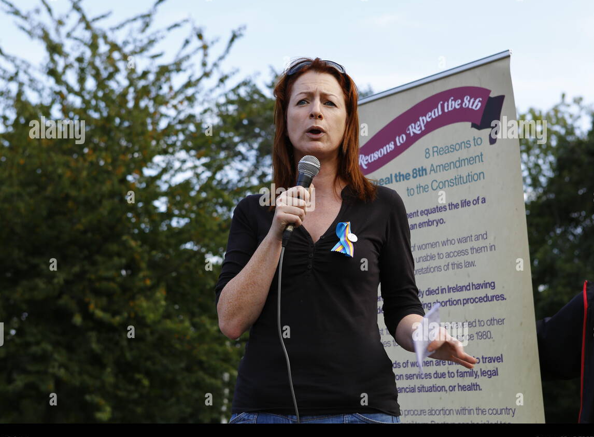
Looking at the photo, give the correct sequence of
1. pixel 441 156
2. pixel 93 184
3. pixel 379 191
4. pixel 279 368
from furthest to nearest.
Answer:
pixel 93 184
pixel 441 156
pixel 379 191
pixel 279 368

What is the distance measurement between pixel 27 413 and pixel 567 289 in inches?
632

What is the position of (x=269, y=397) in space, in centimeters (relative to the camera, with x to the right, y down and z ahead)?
(-8, 51, 198)

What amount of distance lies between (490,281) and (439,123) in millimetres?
1158

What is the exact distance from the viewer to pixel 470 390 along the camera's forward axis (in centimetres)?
429

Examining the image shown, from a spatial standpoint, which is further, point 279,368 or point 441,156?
point 441,156

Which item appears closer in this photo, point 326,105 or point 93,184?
point 326,105

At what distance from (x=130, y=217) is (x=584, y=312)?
28.6 ft

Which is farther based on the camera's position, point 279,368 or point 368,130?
point 368,130

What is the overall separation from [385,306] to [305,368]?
0.46 meters

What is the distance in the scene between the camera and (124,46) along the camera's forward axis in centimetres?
1237

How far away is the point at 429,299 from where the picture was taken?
181 inches

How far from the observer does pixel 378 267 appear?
2.27 metres

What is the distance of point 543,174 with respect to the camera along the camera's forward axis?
80.6ft

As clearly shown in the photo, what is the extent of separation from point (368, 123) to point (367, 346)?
3.44m

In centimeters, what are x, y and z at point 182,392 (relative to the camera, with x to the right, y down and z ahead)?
(-186, 283, 1129)

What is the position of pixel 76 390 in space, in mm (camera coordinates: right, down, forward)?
(-3344, 2609, 10504)

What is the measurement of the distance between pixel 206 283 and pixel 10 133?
13.2ft

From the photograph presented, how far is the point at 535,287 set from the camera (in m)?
23.4

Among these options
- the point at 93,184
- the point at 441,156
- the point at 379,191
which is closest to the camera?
the point at 379,191

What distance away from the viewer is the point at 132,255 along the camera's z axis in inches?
423

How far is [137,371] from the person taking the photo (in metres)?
11.0

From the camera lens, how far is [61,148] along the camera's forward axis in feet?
37.0
